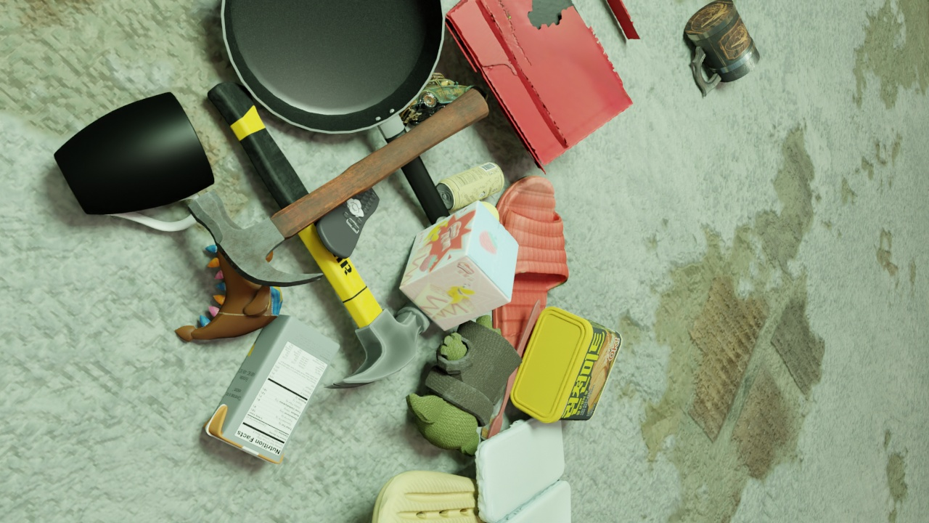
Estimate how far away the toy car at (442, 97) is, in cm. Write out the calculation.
Endpoints: (402, 121), (481, 88)
Real size ≈ 9.7 cm
Apparent size = √((481 - 402)² + (121 - 88)²) = 86 px
Focal length ≈ 670 px
Distance from the camera = focal length · real size / apparent size = 670 · 9.7 / 86 = 75.6 cm
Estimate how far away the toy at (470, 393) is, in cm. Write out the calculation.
Endpoints: (491, 319), (428, 440)
Real size ≈ 15.3 cm
Apparent size = √((491 - 428)² + (440 - 319)²) = 136 px
Distance from the camera = focal length · real size / apparent size = 670 · 15.3 / 136 = 75.4 cm
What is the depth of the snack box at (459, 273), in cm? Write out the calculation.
Endpoints: (408, 298), (515, 240)
Real size ≈ 13.2 cm
Apparent size = √((515 - 408)² + (298 - 240)²) = 122 px
Distance from the camera = focal length · real size / apparent size = 670 · 13.2 / 122 = 72.5 cm
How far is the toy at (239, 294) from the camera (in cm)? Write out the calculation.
Endpoints: (226, 256), (183, 341)
Real size ≈ 8.8 cm
Apparent size = √((226 - 183)² + (341 - 256)²) = 95 px
Distance from the camera = focal length · real size / apparent size = 670 · 8.8 / 95 = 62.1 cm
